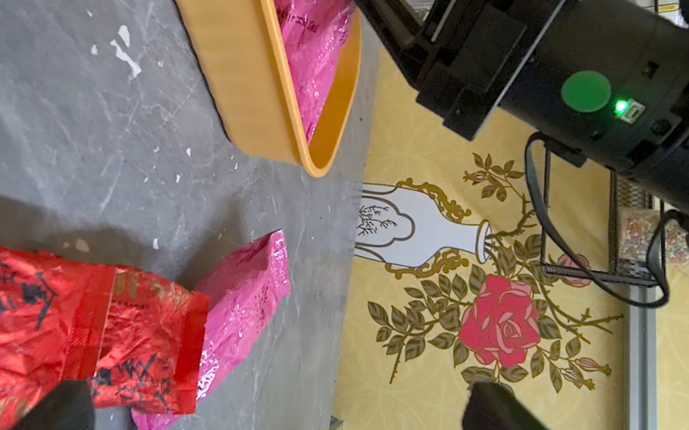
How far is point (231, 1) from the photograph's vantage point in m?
0.209

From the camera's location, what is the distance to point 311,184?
514 mm

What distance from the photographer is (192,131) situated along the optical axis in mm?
266

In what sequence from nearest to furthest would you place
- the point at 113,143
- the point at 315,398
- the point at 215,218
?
the point at 113,143 < the point at 215,218 < the point at 315,398

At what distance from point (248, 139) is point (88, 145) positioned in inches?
4.70

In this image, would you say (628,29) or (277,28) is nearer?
(628,29)

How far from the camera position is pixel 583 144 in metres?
0.196

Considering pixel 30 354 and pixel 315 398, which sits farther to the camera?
pixel 315 398

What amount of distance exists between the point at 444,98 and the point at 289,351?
374 millimetres

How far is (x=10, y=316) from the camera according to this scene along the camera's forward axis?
132mm

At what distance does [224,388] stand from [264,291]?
0.347 feet

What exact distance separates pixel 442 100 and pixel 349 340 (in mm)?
679

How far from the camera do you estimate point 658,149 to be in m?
0.185

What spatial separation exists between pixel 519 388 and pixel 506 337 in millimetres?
68

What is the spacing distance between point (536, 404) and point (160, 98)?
0.714 m

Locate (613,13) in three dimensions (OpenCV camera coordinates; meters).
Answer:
(0.096, -0.070, 0.176)

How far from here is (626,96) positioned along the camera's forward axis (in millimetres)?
178

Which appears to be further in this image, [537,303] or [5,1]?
[537,303]

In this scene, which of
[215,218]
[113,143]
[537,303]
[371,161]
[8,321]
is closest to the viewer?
[8,321]

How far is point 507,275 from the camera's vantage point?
0.791m

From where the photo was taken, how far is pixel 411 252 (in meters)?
0.823

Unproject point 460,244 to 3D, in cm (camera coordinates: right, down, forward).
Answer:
(18.2, 3.8, 81.2)

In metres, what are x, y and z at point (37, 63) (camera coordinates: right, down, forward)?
(-0.120, -0.055, 0.155)
